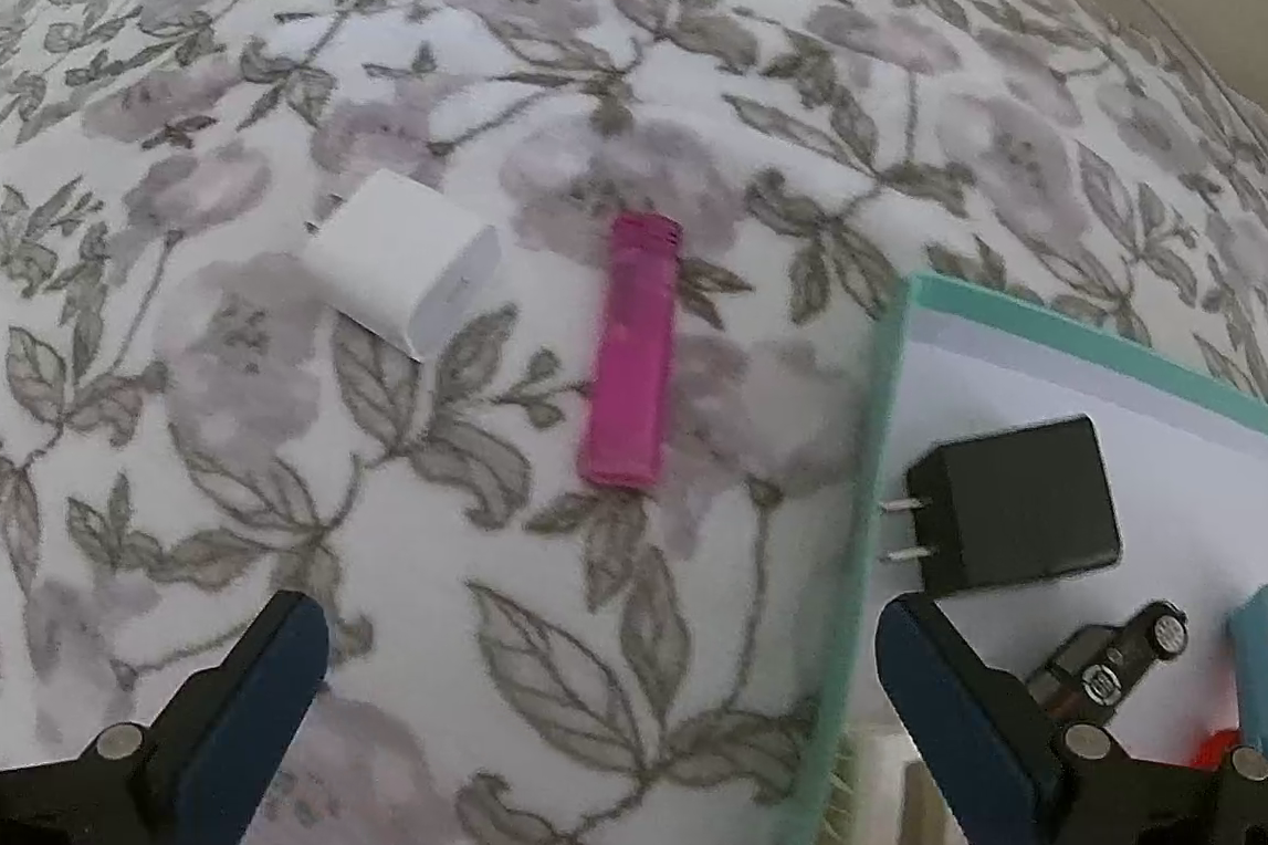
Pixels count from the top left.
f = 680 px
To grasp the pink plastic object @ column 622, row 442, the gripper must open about 2.0 centimetres.
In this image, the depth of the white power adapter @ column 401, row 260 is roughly 17.1 centimetres.
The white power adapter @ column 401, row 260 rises 2.6 centimetres from the tabletop.
